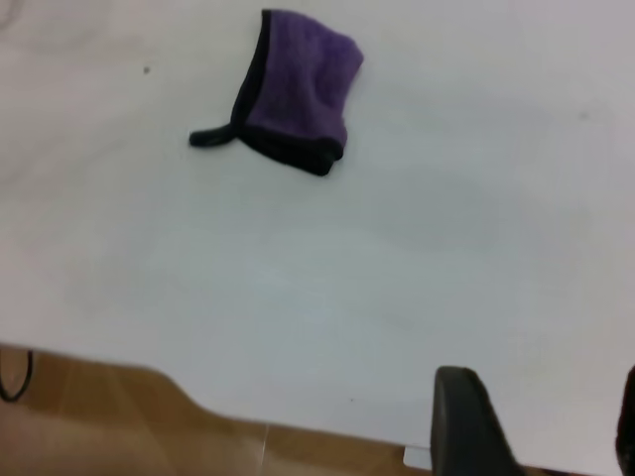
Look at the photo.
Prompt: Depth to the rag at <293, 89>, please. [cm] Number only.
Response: 50.0

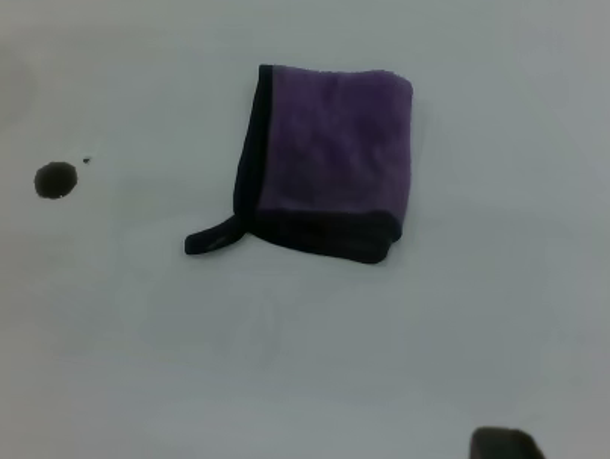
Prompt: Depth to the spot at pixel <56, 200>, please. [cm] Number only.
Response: 56.5

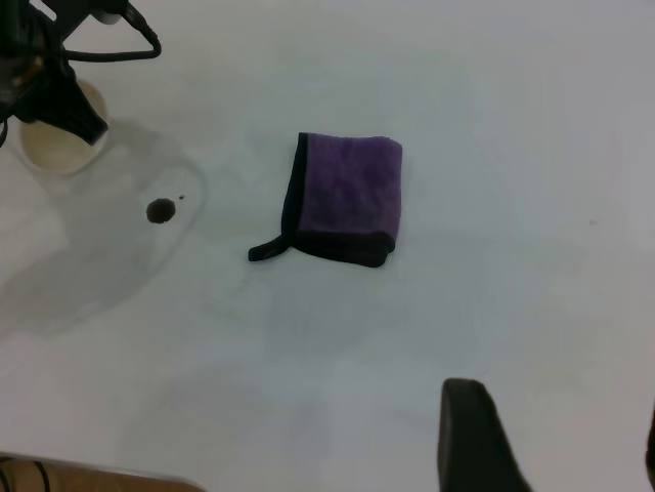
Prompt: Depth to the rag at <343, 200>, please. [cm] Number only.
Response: 55.0

